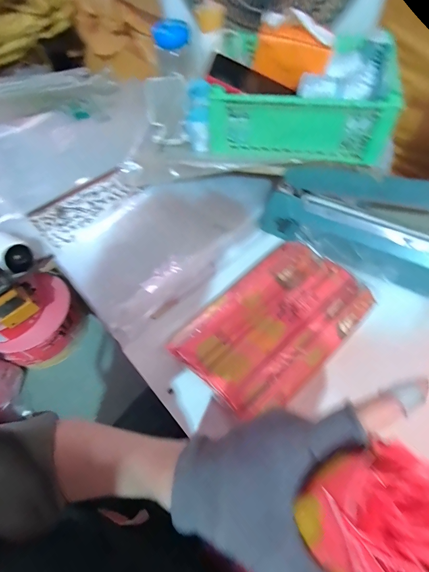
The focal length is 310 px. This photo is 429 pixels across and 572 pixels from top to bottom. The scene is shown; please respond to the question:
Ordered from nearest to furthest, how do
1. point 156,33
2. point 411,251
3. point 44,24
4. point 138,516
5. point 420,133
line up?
point 138,516, point 411,251, point 156,33, point 420,133, point 44,24

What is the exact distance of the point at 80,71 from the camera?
1.319 metres

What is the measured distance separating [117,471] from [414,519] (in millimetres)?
188

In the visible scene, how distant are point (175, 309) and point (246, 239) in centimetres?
18.5

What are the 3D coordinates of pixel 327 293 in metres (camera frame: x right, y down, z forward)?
(0.167, 0.011, 0.453)

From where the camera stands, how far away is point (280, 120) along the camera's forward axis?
0.496 metres

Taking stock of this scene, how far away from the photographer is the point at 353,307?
447 millimetres

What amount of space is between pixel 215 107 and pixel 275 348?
37.8 centimetres

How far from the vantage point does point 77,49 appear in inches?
51.71

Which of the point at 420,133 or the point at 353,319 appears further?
the point at 420,133

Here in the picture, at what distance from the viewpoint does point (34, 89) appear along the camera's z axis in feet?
4.117

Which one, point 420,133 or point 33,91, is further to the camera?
point 33,91

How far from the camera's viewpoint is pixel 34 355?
0.848 m

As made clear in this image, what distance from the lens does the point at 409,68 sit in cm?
71.4

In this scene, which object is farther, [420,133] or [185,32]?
[420,133]

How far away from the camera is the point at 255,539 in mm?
161

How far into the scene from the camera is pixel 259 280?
0.485 metres

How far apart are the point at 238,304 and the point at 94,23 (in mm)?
1315

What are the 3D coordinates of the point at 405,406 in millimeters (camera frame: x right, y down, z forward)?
(102, 64, 163)

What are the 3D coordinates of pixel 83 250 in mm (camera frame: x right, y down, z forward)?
(-243, -65, 567)

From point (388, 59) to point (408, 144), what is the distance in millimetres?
342

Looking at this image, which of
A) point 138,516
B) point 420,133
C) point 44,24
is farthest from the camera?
point 44,24

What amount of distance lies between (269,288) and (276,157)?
24.0 cm
